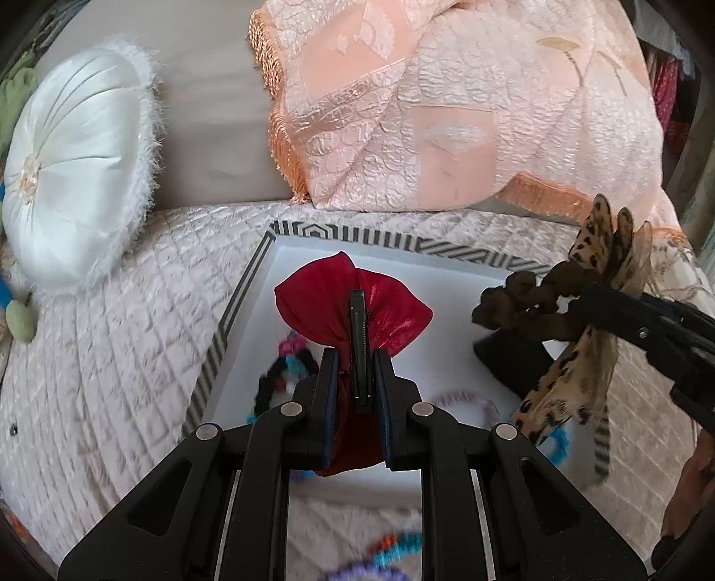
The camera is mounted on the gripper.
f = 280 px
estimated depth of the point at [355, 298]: 12.4 centimetres.
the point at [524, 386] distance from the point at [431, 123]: 29.5 centimetres.
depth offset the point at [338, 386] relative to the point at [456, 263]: -15.9 centimetres.
